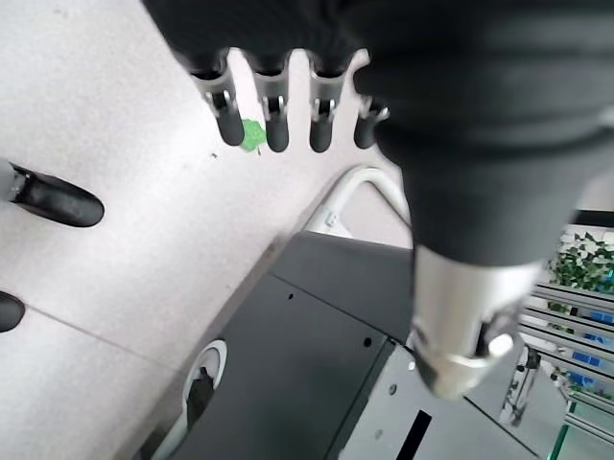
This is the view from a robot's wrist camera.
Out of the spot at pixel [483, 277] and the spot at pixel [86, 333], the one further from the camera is the spot at pixel [86, 333].
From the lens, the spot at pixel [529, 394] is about 650 millimetres away.
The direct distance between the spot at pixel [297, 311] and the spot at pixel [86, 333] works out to 369 millimetres.
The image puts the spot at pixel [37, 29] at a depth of 454 millimetres.
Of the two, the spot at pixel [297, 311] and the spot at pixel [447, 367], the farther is the spot at pixel [297, 311].
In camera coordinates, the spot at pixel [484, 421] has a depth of 520 millimetres.
